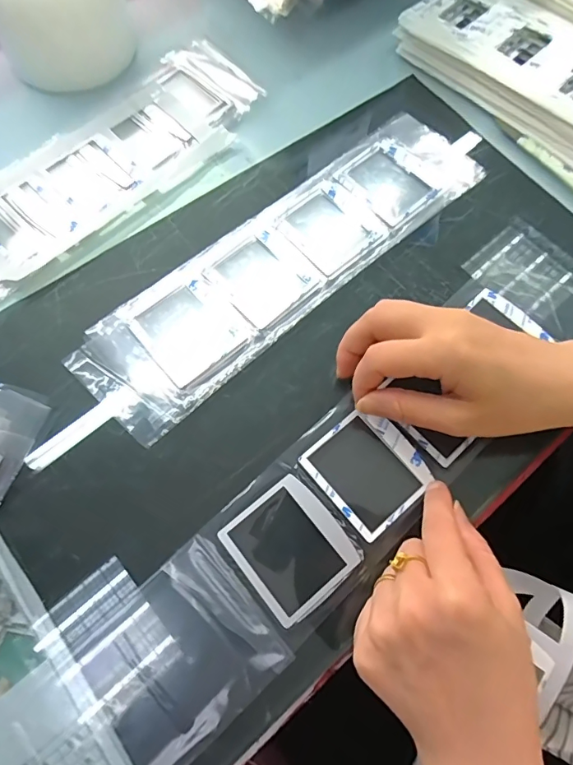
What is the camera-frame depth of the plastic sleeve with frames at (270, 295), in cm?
34.0
